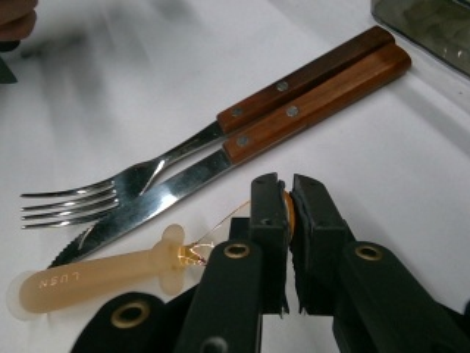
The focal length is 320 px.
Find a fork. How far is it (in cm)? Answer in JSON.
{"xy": [97, 197], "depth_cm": 16.6}
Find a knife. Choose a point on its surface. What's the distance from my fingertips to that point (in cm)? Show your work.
Where the fingertips would meet: at (277, 195), depth ≈ 11.2 cm
Knife: at (385, 63), depth ≈ 14.9 cm
Ahead = object depth − fingertip depth = 14.9 − 11.2 = 3.7 cm
Right of the fingertips ≈ 5.3 cm
Down from the fingertips ≈ -5.9 cm
Distance = √(ahead² + right² + down²) = √(3.7² + 5.3² + (-5.9)²) = 8.8 cm
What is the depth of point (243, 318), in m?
0.050
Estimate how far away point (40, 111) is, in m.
0.230
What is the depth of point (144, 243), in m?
0.148
